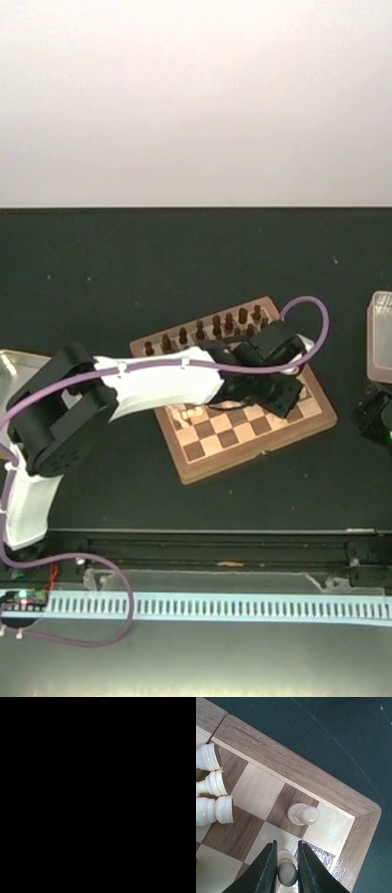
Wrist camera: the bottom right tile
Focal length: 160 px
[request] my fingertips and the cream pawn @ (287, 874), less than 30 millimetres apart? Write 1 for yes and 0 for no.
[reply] 1
